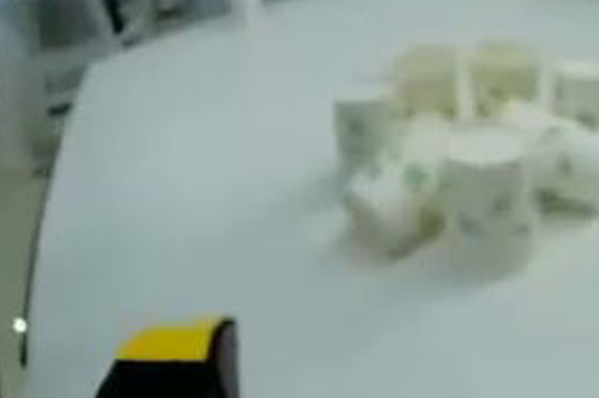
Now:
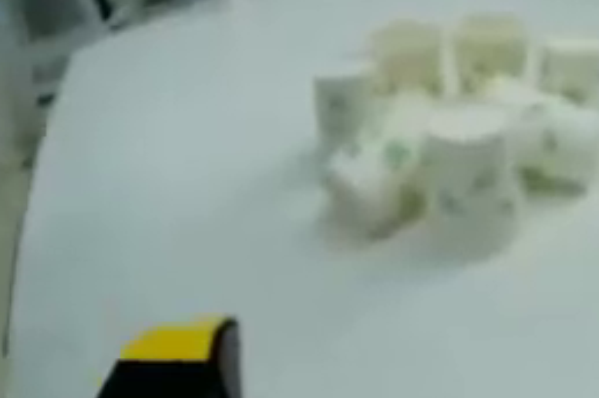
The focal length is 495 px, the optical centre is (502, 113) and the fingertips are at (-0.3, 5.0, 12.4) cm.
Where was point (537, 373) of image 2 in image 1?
[552, 388]
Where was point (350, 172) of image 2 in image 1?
[370, 193]
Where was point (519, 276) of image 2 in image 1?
[534, 295]
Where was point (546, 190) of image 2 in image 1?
[561, 212]
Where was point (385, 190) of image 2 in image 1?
[404, 212]
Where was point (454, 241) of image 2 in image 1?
[472, 261]
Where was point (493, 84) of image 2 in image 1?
[508, 108]
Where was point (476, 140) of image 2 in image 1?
[494, 165]
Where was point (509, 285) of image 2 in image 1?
[525, 304]
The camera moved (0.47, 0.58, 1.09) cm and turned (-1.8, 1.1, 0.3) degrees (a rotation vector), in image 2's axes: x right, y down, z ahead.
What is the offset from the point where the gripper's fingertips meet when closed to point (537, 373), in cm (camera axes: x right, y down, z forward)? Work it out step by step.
Match in image 1: (552, 388)
Lens distortion: too large to triangulate
Depth ≈ 22.8 cm
Right of the camera ≈ 1.8 cm
Down from the camera ≈ 13.3 cm
Offset = (right, down, depth) − fingertips = (1.8, 13.3, 22.8) − (-0.3, 5.0, 12.4) = (2.1, 8.3, 10.4) cm
Would the fingertips close on that exact spot? no
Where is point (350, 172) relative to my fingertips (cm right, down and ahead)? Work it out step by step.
Match in image 1: (370, 193)
Lens distortion: too large to triangulate
Depth ≈ 30.1 cm
Right of the camera ≈ -9.6 cm
Down from the camera ≈ 3.7 cm
Offset = (right, down, depth) − fingertips = (-9.6, 3.7, 30.1) − (-0.3, 5.0, 12.4) = (-9.3, -1.3, 17.7) cm
Would the fingertips close on that exact spot? no
